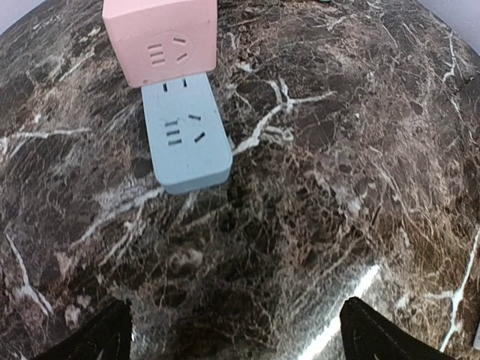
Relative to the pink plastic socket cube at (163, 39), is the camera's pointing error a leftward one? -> No.
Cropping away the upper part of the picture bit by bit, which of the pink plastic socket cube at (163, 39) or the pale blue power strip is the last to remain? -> The pale blue power strip.
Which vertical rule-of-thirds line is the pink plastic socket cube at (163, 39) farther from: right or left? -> Right.
